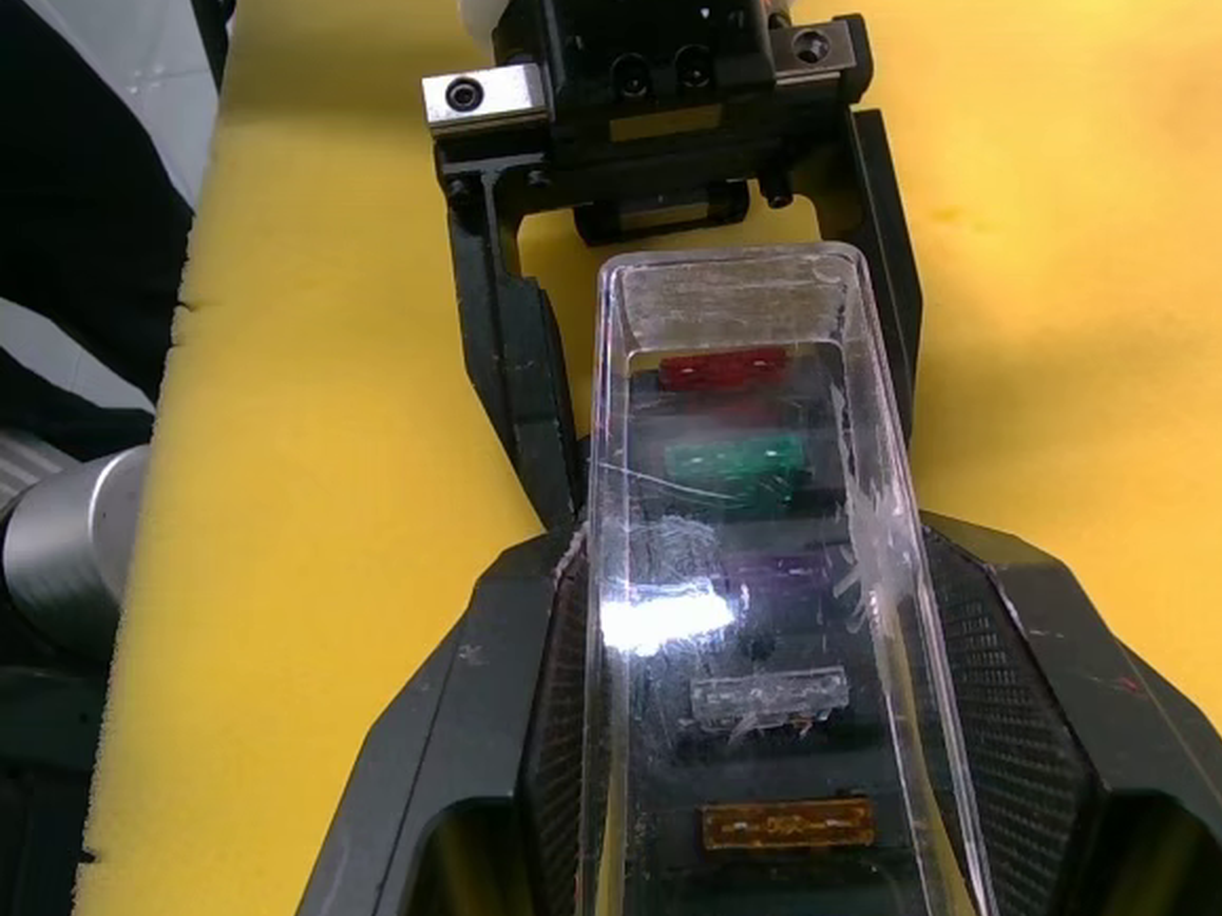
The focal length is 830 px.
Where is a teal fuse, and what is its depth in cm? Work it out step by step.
Position in the image: (756, 473)
Edge pixels: (673, 481), (805, 470)
Size in the image = √((805 − 673)² + (481 − 470)²) = 132 px
Real size ≈ 1.6 cm
Depth = focal length × real size / size in the image = 830 × 1.6 / 132 = 10.1 cm
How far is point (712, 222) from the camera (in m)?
0.171
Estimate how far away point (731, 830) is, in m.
0.080
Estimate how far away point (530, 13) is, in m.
0.134
